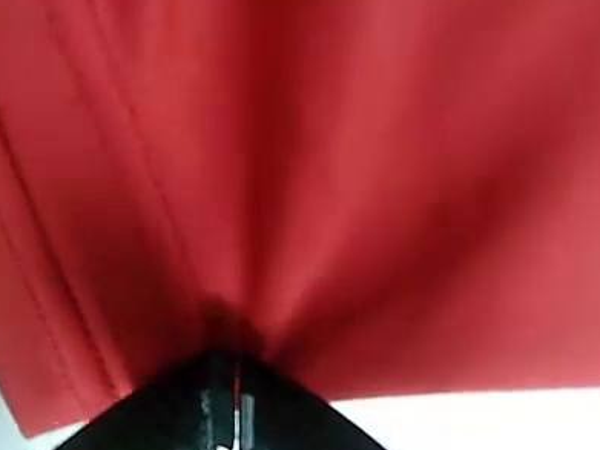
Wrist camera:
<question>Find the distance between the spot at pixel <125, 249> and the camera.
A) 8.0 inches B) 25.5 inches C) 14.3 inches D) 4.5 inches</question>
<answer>D</answer>
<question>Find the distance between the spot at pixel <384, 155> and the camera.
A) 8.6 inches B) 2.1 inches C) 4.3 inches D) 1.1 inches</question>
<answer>C</answer>
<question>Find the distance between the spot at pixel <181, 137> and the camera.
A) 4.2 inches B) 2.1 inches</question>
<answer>A</answer>
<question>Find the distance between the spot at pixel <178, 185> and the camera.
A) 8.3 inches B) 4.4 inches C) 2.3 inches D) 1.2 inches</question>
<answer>B</answer>
